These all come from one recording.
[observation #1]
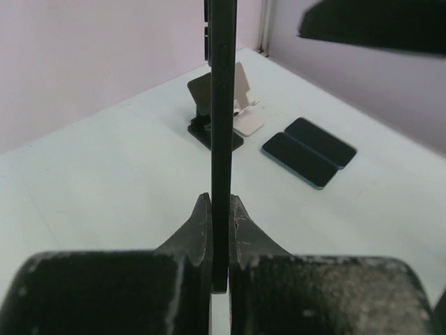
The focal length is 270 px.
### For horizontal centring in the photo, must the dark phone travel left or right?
left

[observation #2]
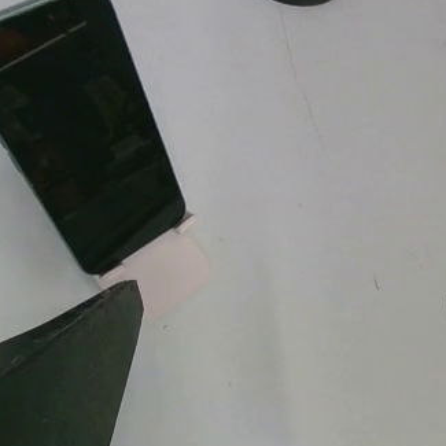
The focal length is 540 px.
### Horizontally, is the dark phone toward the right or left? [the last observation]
left

